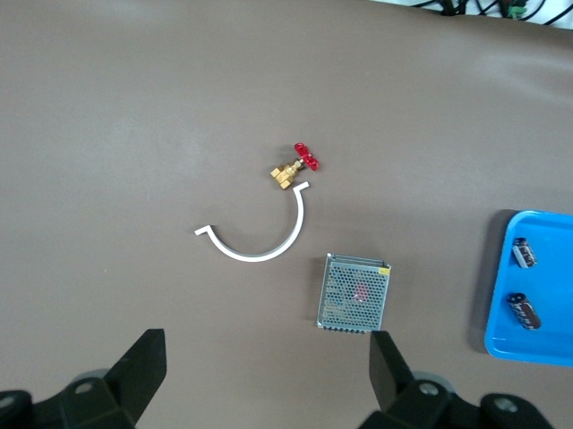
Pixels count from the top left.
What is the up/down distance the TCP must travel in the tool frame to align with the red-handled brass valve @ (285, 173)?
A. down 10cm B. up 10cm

B.

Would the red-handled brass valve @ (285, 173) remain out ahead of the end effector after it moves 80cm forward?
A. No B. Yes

A.

